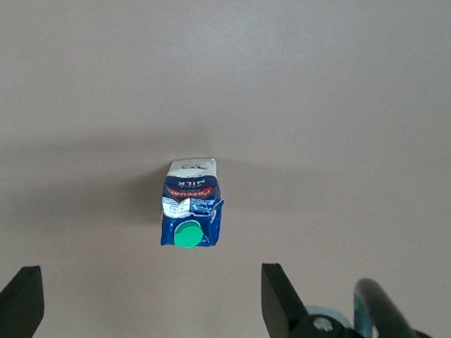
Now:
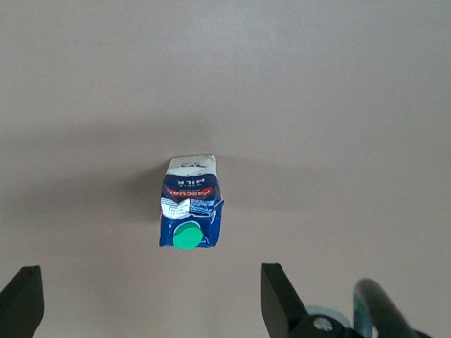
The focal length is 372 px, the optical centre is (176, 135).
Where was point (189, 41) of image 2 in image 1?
[189, 47]
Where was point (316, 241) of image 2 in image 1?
[315, 244]
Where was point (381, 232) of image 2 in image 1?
[379, 234]
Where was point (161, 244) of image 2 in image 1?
[162, 243]
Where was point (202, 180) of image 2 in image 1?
[202, 181]
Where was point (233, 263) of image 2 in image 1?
[233, 265]
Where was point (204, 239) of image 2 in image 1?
[204, 238]
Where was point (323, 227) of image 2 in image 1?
[321, 229]
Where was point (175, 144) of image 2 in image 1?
[176, 147]
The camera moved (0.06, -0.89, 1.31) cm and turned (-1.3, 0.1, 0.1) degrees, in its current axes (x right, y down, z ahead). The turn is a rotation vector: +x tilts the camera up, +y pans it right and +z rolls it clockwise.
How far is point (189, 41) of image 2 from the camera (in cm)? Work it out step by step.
Same point in image 1: (189, 47)
Lens distortion: small
Without the rotation = (189, 47) rotated by (1.3, -0.1, -0.1) degrees = (188, 38)
Shift in y = 38 − 41 = -3 px, too small to triangulate
Estimated depth ≈ 58.2 cm
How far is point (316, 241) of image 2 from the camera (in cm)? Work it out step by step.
Same point in image 1: (315, 244)
Lens distortion: small
Without the rotation = (315, 244) rotated by (1.3, -0.1, -0.1) degrees = (314, 235)
Shift in y = 235 − 241 = -6 px, too small to triangulate
Estimated depth ≈ 63.6 cm
